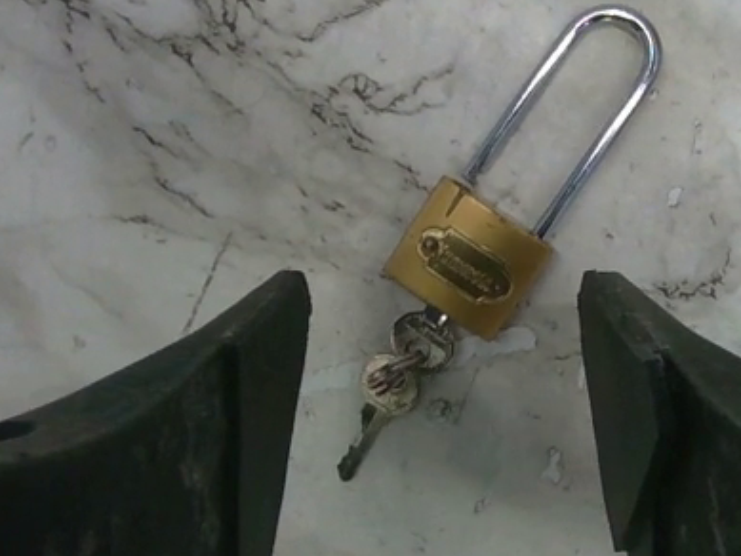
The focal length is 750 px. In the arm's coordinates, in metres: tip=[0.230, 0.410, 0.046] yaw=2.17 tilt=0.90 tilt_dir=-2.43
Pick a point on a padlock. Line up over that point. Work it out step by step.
Padlock: at (465, 258)
Going straight down, the gripper lands at: (457, 278)
Gap right in the picture ≈ 0.002 m
Gap up in the picture ≈ 0.005 m
Picture right, in the arm's axes = (cos(yaw), sin(yaw)) = (cos(2.17), sin(2.17)) = (-0.564, 0.826)
Picture up, in the arm's axes = (-sin(yaw), cos(yaw)) = (-0.826, -0.564)
Move = gap right × picture right + gap up × picture up = 0.002 × (-0.564, 0.826) + 0.005 × (-0.826, -0.564) = (-0.005, -0.001) m
Goal = tip + move = (0.230, 0.410) + (-0.005, -0.001) = (0.225, 0.409) m
Distance to move = √((-0.005)² + (-0.001)²) = 0.005 m
Lined up before the move (within 0.02 m)? 0.005 < 0.02, so yes
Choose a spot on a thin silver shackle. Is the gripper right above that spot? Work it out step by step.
Thin silver shackle: at (621, 18)
Going straight down, the gripper lands at: (457, 278)
Gap right in the picture ≈ 0.037 m
Gap up in the picture ≈ 0.058 m
Picture right, in the arm's axes = (cos(yaw), sin(yaw)) = (cos(2.17), sin(2.17)) = (-0.564, 0.826)
Picture up, in the arm's axes = (-sin(yaw), cos(yaw)) = (-0.826, -0.564)
Move = gap right × picture right + gap up × picture up = 0.037 × (-0.564, 0.826) + 0.058 × (-0.826, -0.564) = (-0.069, -0.002) m
Goal = tip + move = (0.230, 0.410) + (-0.069, -0.002) = (0.161, 0.408) m
Distance to move = √((-0.069)² + (-0.002)²) = 0.069 m
Lined up (within 0.02 m)? 0.069 ≥ 0.02, so no
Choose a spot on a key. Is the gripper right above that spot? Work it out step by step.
Key: at (393, 400)
Going straight down, the gripper lands at: (457, 278)
Gap right in the picture ≈ -0.017 m
Gap up in the picture ≈ -0.030 m
Picture right, in the arm's axes = (cos(yaw), sin(yaw)) = (cos(2.17), sin(2.17)) = (-0.564, 0.826)
Picture up, in the arm's axes = (-sin(yaw), cos(yaw)) = (-0.826, -0.564)
Move = gap right × picture right + gap up × picture up = -0.017 × (-0.564, 0.826) + (-0.030) × (-0.826, -0.564) = (0.034, 0.003) m
Goal = tip + move = (0.230, 0.410) + (0.034, 0.003) = (0.264, 0.413) m
Distance to move = √(0.034² + 0.003²) = 0.034 m
Lined up (within 0.02 m)? 0.034 ≥ 0.02, so no
